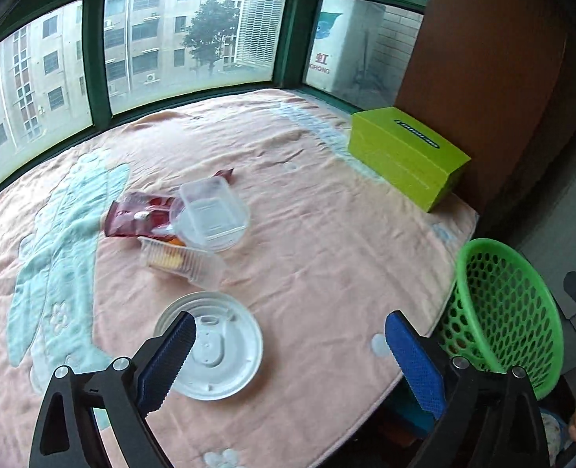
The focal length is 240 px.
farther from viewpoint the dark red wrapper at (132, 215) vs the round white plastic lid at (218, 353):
dark red wrapper
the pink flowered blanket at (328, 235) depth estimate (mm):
300
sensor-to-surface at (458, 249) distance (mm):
316
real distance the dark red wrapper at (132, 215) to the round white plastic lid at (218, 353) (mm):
189
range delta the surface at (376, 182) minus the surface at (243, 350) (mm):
213
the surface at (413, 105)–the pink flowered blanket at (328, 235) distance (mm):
382
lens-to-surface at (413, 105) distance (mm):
422
